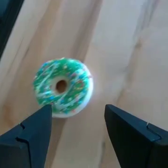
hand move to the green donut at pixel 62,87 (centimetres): 1.4 left, 1.0 up, 2.0 forward
